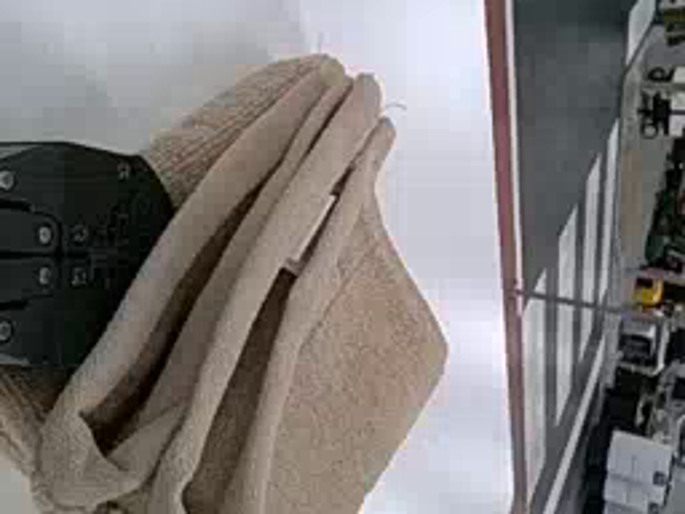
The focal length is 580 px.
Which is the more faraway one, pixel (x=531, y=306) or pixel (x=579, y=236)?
pixel (x=579, y=236)

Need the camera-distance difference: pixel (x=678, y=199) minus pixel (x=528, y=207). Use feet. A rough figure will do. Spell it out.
nineteen feet

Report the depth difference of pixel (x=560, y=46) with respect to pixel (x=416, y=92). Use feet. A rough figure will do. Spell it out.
eleven feet

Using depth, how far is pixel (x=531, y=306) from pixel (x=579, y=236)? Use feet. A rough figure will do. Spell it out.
five feet

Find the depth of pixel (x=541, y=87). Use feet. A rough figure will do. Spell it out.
eleven feet

